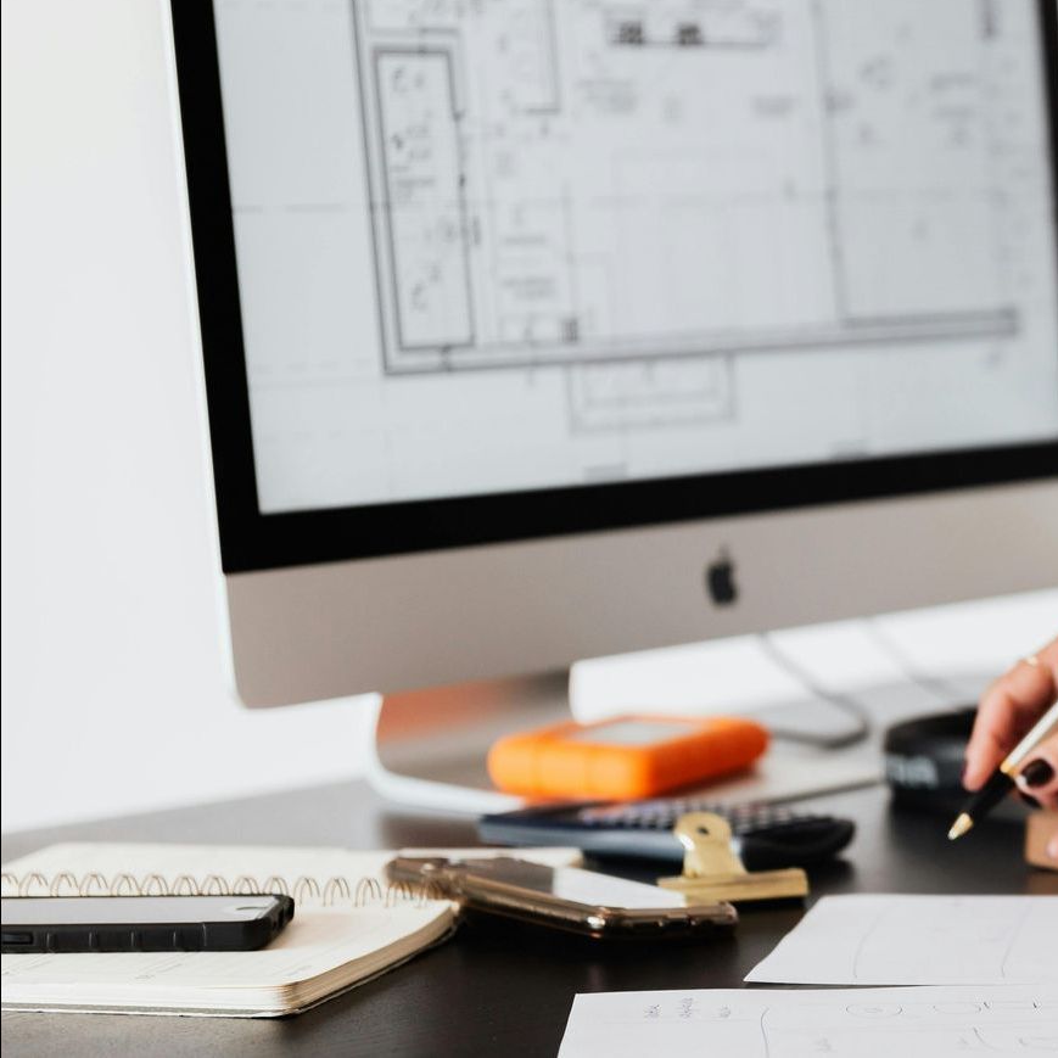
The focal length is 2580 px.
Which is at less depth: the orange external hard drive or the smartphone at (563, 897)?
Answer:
The smartphone.
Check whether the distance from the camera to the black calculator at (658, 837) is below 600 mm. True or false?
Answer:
False.
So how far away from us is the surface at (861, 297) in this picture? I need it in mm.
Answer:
1369 mm.
